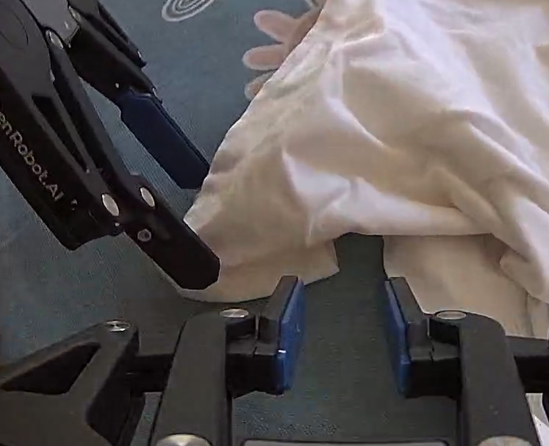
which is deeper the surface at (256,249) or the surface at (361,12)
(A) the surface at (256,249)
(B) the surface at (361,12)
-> (B) the surface at (361,12)
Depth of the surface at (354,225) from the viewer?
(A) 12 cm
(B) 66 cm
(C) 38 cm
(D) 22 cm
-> (D) 22 cm
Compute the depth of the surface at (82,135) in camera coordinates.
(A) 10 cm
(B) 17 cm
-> (B) 17 cm
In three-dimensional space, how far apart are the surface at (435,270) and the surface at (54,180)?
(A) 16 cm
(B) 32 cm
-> (A) 16 cm
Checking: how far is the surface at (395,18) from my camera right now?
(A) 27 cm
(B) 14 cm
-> (A) 27 cm
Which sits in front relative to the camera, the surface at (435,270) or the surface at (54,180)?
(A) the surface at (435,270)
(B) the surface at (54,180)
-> (B) the surface at (54,180)
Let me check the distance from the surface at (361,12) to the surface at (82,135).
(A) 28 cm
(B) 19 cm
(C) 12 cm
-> (B) 19 cm
